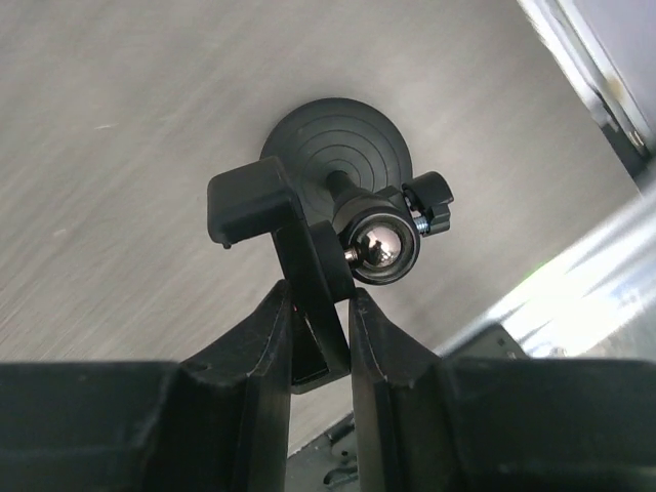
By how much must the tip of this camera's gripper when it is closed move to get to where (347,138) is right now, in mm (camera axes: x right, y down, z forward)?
(15, -90, 122)

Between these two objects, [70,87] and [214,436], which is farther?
[70,87]

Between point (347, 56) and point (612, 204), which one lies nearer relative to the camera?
point (347, 56)

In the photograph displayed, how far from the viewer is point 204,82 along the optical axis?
0.29 m

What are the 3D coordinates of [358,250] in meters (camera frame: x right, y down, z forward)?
(0.009, 0.002, 0.127)

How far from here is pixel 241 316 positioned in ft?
1.13

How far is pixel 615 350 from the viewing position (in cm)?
36.1

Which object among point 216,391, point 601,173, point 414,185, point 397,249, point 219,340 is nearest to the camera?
point 216,391

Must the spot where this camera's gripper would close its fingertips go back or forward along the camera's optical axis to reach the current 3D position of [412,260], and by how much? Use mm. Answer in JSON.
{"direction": "back", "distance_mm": 20}

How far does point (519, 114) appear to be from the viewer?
30.1 centimetres

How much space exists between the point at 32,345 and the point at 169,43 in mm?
283

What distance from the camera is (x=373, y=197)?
137 millimetres

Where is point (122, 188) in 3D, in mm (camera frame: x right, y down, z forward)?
(-161, -45, 311)

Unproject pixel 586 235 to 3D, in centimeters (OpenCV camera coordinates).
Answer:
(21.4, -0.9, 33.0)

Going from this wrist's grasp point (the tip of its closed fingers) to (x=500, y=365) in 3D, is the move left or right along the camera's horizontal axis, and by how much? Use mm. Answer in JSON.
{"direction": "right", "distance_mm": 17}

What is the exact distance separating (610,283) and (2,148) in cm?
50.2

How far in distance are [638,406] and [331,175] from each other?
25.1 centimetres

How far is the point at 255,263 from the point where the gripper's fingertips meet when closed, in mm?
191

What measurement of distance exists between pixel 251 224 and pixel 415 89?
0.755ft

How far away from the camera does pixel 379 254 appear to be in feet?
0.42

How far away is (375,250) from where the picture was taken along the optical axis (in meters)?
0.13

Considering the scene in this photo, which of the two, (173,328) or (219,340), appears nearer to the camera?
(219,340)

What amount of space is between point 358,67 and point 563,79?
6.01 inches

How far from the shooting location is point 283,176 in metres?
0.12

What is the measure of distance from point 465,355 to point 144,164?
311 millimetres

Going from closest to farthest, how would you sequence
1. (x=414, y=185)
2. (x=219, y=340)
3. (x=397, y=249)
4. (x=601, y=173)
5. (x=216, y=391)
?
(x=216, y=391), (x=219, y=340), (x=397, y=249), (x=414, y=185), (x=601, y=173)

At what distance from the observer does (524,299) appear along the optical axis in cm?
34.6
